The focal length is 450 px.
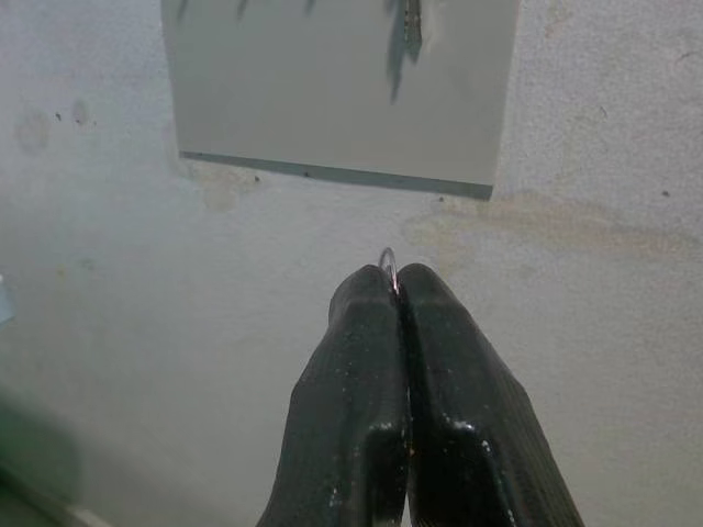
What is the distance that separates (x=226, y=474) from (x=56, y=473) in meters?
0.532

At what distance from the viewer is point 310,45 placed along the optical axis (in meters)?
0.326

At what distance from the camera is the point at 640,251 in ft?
0.915

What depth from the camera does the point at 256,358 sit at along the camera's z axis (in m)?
0.487

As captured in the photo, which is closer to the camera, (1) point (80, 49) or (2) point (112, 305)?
(1) point (80, 49)

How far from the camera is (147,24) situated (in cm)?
39.5

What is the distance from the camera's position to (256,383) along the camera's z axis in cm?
50.2

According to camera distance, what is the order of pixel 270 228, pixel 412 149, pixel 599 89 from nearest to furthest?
pixel 599 89 < pixel 412 149 < pixel 270 228

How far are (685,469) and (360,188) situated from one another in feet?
1.016

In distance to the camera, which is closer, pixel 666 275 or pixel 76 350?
pixel 666 275

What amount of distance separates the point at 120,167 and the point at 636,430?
1.744 feet

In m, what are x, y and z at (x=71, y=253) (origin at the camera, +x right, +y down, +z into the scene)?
(-0.365, -0.011, 0.584)

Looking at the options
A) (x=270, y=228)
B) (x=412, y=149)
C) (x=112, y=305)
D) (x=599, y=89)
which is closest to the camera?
(x=599, y=89)

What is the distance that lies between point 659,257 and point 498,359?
26.7 cm

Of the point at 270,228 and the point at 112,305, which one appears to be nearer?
the point at 270,228

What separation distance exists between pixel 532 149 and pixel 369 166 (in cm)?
11.6

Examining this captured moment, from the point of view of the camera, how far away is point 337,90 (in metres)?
0.329

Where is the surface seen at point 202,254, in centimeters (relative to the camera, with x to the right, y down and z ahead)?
(-15.4, -0.7, 46.7)

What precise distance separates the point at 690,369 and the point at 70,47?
60.3cm

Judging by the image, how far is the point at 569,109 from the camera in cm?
26.8

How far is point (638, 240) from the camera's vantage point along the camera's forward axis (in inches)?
10.90

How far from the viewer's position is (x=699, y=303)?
0.275 metres

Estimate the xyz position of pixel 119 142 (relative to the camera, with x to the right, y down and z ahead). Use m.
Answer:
(-0.242, -0.125, 0.467)
